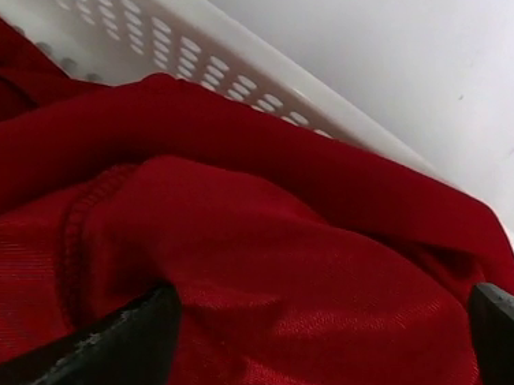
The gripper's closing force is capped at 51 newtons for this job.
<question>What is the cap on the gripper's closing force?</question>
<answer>51 newtons</answer>
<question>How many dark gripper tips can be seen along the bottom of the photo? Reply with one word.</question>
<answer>Two</answer>
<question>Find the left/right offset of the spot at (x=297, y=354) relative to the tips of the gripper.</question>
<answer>left: 8 mm</answer>
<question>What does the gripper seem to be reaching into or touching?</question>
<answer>Red fabric</answer>
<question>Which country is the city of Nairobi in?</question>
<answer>Kenya</answer>
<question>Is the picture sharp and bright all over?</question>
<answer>No, it is rather dim and soft, with the dark shapes at the bottom edge looking blurry.</answer>
